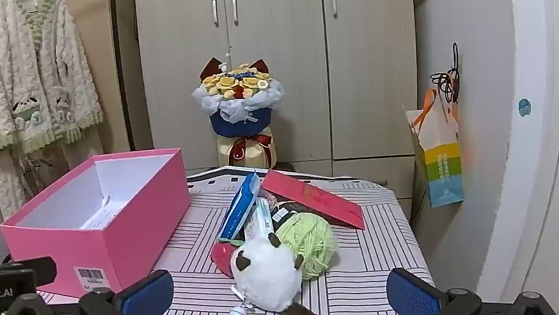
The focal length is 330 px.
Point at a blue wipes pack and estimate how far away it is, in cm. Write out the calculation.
Pixel: (241, 207)
Endpoints: (225, 242), (256, 172)
Span in the image = √((256 - 225)² + (242 - 172)²) = 77 px
True span ≈ 10.7 cm
Distance from the camera = focal length · true span / span in the image = 330 · 10.7 / 77 = 45.9 cm
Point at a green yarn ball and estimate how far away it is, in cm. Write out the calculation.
Pixel: (310, 241)
Endpoints: (294, 215), (327, 269)
Span in the image = √((327 - 294)² + (269 - 215)²) = 63 px
True span ≈ 7.8 cm
Distance from the camera = focal length · true span / span in the image = 330 · 7.8 / 63 = 40.9 cm
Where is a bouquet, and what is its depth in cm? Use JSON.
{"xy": [241, 98], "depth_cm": 92.9}
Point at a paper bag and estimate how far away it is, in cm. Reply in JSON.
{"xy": [439, 156], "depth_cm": 78.8}
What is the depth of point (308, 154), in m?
1.27
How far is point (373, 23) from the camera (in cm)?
105.9
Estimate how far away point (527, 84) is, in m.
0.51
